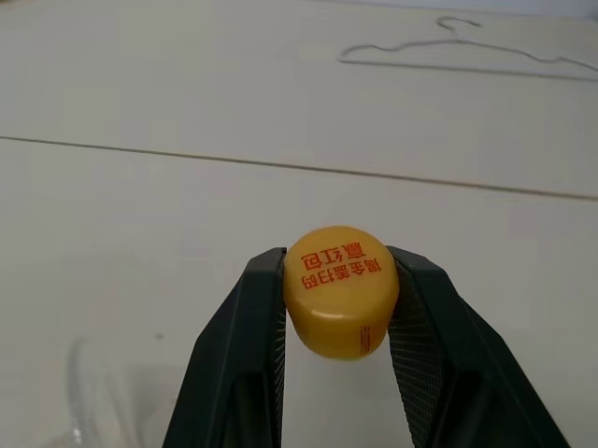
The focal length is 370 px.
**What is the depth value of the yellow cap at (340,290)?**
Approx. 0.077m

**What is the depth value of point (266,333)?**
Approx. 0.063m

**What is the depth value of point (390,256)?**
Approx. 0.084m

